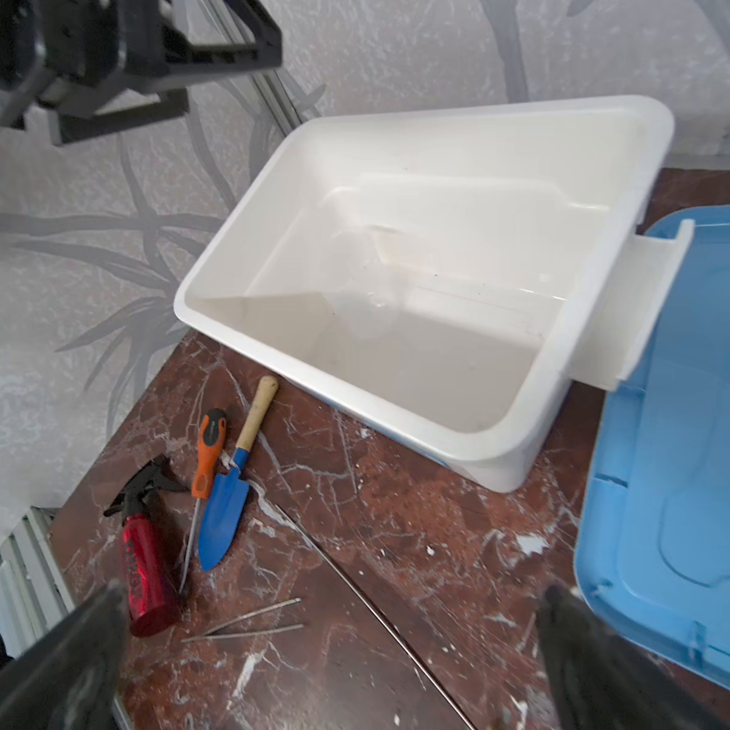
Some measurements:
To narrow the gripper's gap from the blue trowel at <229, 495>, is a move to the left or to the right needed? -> left
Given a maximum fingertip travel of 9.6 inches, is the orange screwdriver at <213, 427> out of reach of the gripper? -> yes
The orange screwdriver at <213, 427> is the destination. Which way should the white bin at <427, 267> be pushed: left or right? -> left
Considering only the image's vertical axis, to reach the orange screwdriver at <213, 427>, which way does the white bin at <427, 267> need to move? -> down
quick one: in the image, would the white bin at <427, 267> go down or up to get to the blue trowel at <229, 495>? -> down
